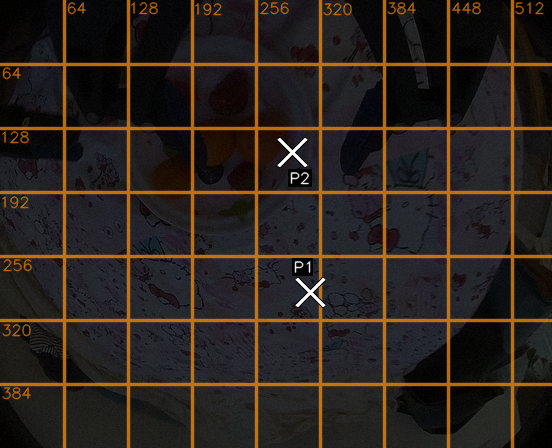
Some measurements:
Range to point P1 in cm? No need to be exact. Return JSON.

{"result_cm": 29}

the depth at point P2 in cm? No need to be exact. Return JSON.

{"result_cm": 18}

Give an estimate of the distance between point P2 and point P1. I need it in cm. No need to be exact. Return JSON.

{"result_cm": 19}

